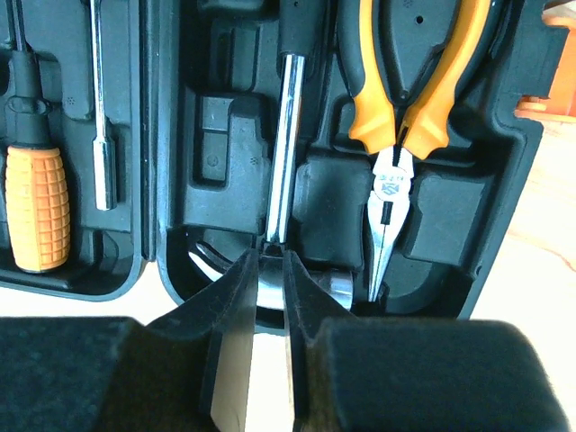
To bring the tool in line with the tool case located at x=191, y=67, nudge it left.
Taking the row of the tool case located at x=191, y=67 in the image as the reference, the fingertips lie below it.
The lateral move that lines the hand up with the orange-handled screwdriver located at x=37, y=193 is 11.2 centimeters to the left.
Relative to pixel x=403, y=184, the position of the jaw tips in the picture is lower.
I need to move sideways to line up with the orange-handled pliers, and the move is 6.2 centimeters to the right.
